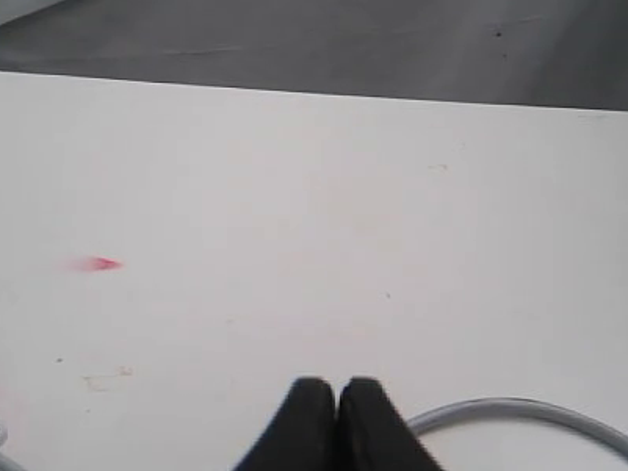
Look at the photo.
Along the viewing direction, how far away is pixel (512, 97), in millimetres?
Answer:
Approximately 1204 millimetres.
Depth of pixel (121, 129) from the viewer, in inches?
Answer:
24.6 inches, roughly.
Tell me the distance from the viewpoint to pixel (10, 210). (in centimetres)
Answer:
51.6 centimetres or so.
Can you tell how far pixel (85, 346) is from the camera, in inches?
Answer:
15.8 inches.
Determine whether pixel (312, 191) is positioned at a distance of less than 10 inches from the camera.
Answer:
nope
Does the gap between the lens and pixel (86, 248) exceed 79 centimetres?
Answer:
nope
